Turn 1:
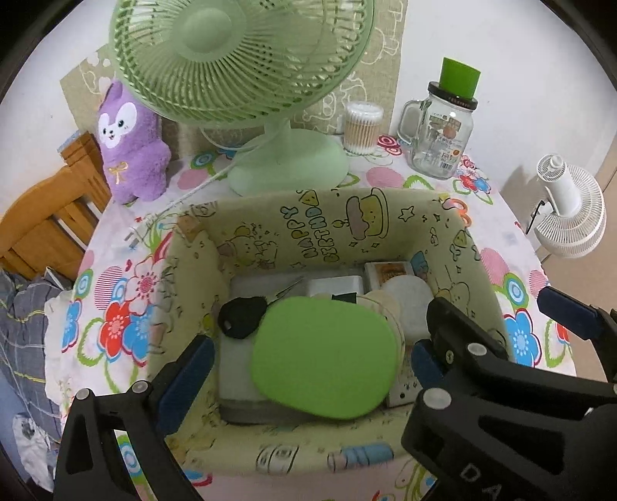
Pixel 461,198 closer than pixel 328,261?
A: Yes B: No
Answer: B
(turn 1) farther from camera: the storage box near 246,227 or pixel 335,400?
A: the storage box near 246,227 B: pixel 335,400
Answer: A
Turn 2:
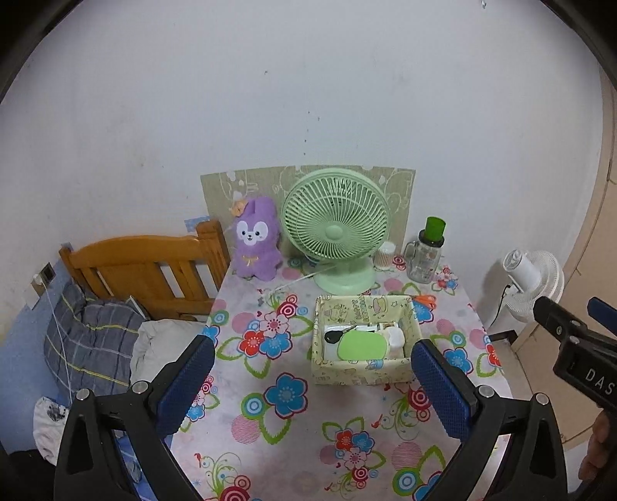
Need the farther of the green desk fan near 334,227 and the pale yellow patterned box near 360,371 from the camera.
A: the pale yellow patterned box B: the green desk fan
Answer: B
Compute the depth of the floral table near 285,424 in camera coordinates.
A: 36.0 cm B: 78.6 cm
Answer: A
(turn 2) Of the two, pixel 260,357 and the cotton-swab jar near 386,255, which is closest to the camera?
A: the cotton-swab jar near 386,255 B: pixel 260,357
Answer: B
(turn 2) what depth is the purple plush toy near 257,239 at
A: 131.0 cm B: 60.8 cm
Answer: B
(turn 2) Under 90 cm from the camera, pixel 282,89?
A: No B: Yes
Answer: B
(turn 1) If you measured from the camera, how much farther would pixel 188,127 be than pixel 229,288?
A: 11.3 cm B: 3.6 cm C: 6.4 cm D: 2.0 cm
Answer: A
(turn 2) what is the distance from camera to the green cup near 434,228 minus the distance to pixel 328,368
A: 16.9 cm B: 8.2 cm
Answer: A
